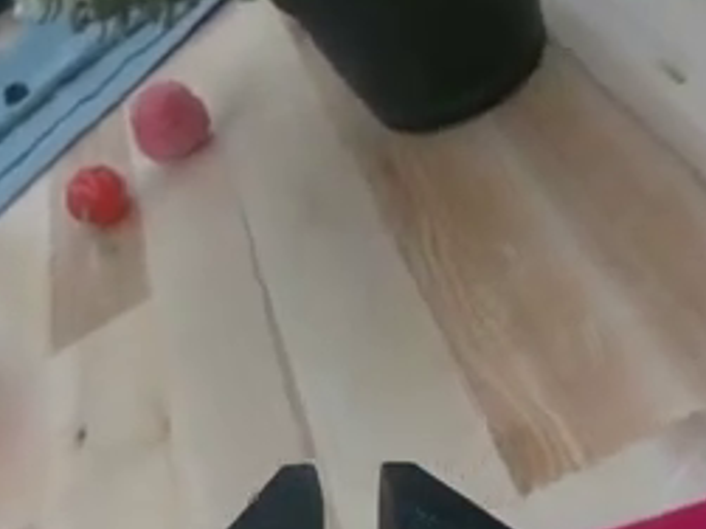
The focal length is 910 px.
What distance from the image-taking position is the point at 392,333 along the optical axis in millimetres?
262

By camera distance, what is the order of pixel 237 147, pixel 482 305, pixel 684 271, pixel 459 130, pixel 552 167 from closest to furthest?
1. pixel 684 271
2. pixel 482 305
3. pixel 552 167
4. pixel 459 130
5. pixel 237 147

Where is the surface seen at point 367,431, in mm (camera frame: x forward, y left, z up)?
(242, -3, -45)

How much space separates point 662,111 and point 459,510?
20.8 centimetres

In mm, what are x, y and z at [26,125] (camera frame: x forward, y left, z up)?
(480, 175, 74)

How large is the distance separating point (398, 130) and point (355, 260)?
0.191ft

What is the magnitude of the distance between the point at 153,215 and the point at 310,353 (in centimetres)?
12.4

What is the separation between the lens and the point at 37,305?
363 mm

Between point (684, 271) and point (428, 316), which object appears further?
point (428, 316)

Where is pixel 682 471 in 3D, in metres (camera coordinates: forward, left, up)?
(0.197, -0.069, -0.044)

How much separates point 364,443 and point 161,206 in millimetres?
167

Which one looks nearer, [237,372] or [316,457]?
[316,457]

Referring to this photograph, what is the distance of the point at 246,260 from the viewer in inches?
12.45

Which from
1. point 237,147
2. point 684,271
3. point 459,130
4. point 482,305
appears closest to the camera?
point 684,271

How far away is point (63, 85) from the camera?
48.8 centimetres

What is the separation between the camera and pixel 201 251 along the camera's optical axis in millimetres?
333

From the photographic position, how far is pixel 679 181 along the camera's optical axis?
25.1cm

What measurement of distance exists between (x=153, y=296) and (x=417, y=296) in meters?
0.109

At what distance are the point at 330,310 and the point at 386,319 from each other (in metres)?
0.021

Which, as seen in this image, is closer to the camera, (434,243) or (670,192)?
(670,192)

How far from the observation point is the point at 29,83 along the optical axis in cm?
50.5

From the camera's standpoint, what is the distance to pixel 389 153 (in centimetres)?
31.9

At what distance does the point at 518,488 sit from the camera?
0.210 metres
